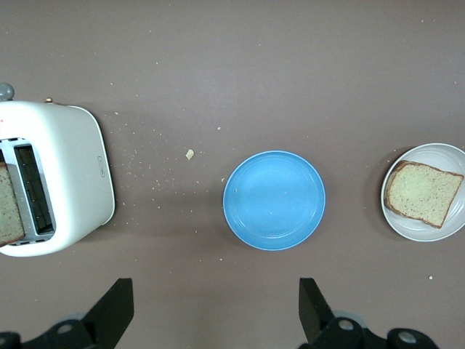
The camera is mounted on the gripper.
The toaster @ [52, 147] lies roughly 14 inches from the fingertips.
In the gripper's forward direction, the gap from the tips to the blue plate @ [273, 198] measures 16 inches.
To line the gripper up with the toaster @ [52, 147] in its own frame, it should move 10 inches left and 3 inches up.
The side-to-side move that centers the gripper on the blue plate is 3 inches right.
